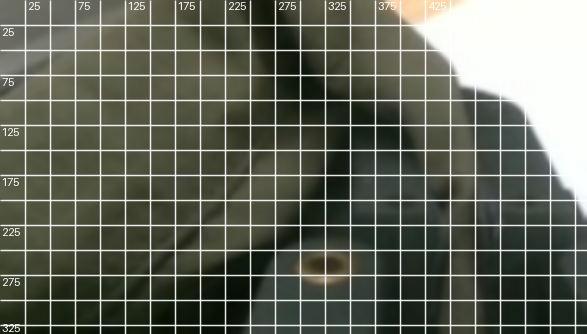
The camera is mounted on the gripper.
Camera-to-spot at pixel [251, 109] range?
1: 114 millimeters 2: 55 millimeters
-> 1
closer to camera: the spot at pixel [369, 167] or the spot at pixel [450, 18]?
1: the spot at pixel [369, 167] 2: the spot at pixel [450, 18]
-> 1
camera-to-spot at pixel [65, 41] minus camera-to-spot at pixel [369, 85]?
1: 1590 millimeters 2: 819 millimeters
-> 1
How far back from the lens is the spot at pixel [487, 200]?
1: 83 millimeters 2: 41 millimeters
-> 1
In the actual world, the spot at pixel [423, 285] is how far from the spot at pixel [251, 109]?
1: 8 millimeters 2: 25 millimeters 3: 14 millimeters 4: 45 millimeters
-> 4
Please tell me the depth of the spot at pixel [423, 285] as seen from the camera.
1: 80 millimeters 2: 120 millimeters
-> 1
